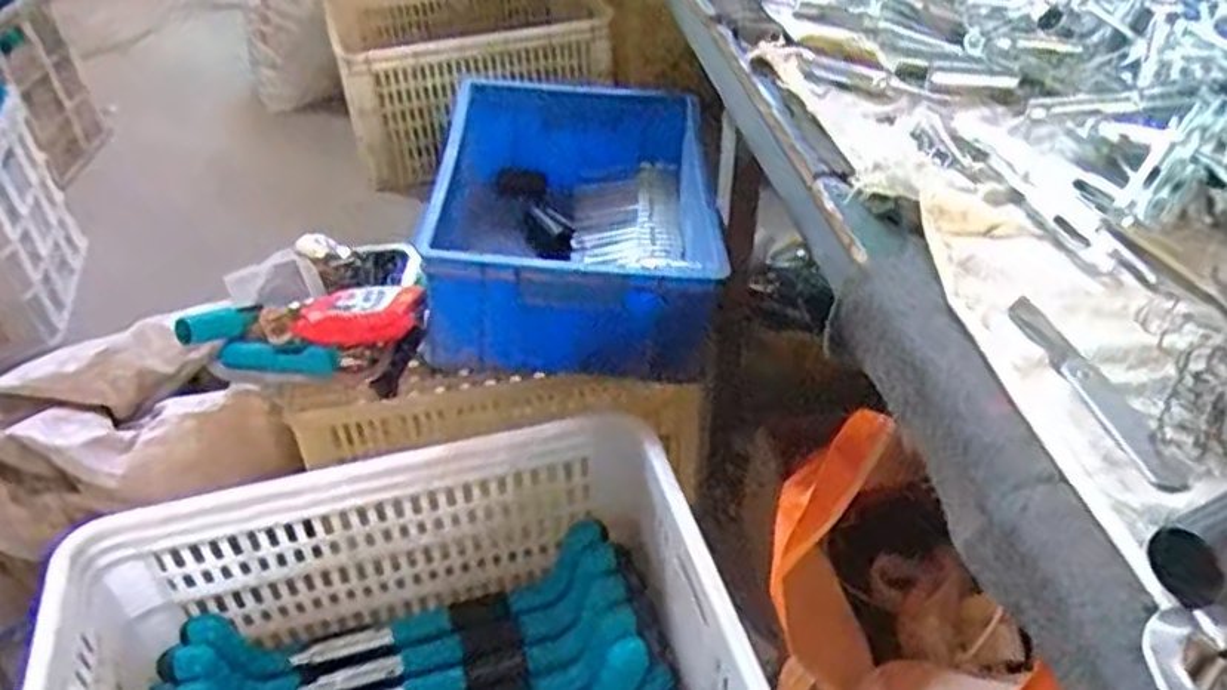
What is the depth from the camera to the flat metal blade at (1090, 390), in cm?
49.3
